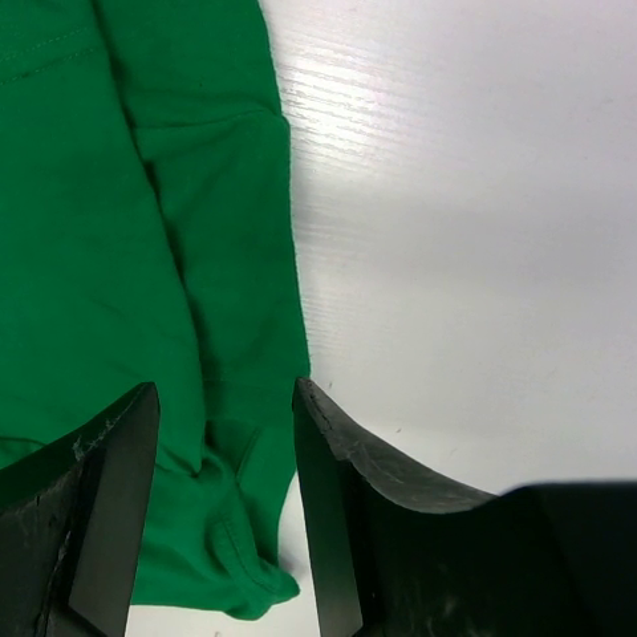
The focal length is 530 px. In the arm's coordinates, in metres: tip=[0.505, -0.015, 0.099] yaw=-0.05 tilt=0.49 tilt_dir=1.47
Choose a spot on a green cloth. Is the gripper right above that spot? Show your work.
Green cloth: at (53, 228)
Going straight down, the gripper lands at: (226, 314)
Offset right in the image ≈ -0.062 m
Offset up in the image ≈ 0.035 m
Image right, in the arm's axes = (cos(yaw), sin(yaw)) = (cos(-0.05), sin(-0.05)) = (0.999, -0.050)
Image up, in the arm's axes = (-sin(yaw), cos(yaw)) = (0.050, 0.999)
Move = offset right * image right + offset up * image up = -0.062 * (0.999, -0.050) + 0.035 * (0.050, 0.999) = (-0.060, 0.038) m
New position = tip + move = (0.505, -0.015) + (-0.060, 0.038) = (0.445, 0.023) m
Distance to move = sqrt((-0.060)^2 + 0.038^2) = 0.071 m
Lined up (within 0.02 m)? 0.071 >= 0.02, so no
